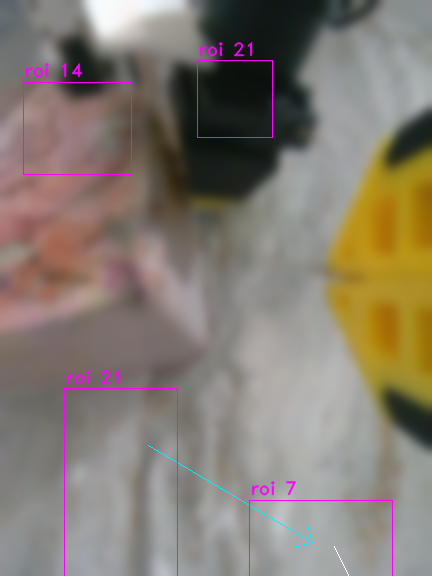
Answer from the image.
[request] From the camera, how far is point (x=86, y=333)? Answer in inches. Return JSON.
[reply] {"value_in": 6.4}
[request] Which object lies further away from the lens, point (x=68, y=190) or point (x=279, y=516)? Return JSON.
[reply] {"value": "point (x=68, y=190)"}
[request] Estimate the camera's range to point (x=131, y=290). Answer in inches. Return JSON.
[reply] {"value_in": 5.7}
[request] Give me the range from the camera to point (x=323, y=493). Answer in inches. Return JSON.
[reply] {"value_in": 6.4}
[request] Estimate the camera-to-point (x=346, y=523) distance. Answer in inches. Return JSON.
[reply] {"value_in": 6.1}
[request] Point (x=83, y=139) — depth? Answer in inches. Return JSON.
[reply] {"value_in": 8.5}
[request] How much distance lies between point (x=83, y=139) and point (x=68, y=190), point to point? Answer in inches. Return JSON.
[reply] {"value_in": 1.7}
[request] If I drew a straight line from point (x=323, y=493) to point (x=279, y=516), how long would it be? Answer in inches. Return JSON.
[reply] {"value_in": 0.9}
